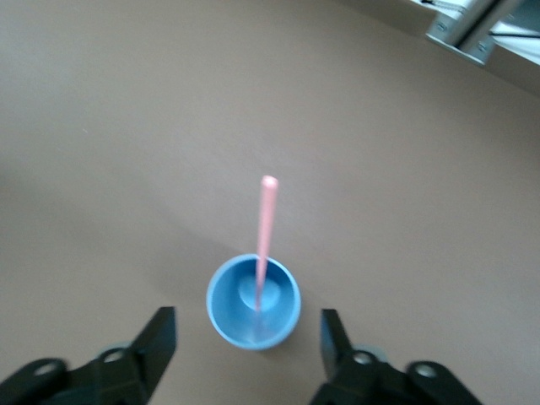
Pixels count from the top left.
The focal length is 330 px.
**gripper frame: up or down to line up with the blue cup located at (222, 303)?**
down

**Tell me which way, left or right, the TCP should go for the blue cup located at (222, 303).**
left

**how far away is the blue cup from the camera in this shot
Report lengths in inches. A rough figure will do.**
12

